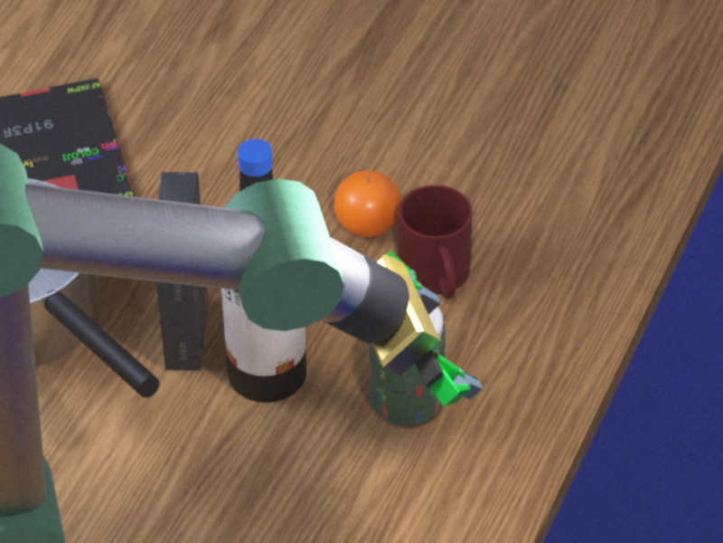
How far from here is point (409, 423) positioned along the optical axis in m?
2.380

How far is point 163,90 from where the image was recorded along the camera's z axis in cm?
270.1

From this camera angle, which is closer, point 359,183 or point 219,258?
point 219,258

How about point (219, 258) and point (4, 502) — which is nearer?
point (219, 258)

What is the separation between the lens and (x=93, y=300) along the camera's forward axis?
2.455m

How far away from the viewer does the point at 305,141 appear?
8.683 feet

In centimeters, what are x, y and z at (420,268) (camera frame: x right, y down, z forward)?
(5.8, -0.3, 247.6)

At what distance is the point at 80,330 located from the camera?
91.99 inches

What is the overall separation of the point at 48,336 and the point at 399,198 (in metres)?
0.380

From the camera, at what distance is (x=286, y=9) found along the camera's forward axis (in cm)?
278.6

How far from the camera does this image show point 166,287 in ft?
7.706

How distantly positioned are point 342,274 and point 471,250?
23.35 inches

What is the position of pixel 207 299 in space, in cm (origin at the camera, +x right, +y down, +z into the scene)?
(-15.2, 2.7, 248.6)

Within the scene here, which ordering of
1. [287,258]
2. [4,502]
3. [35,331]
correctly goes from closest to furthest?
[287,258] → [4,502] → [35,331]

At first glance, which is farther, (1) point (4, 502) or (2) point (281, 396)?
(2) point (281, 396)

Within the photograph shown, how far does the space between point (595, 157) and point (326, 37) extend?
1.105 ft

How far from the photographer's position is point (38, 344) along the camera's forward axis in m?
2.419

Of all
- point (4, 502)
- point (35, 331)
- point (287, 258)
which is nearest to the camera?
point (287, 258)

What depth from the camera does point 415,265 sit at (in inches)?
97.54

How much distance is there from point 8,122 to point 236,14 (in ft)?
0.969

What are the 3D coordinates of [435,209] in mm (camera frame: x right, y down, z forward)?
(73, -62, 2510)

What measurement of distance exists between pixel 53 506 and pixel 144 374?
20.4 cm

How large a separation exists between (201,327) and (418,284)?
0.380 m
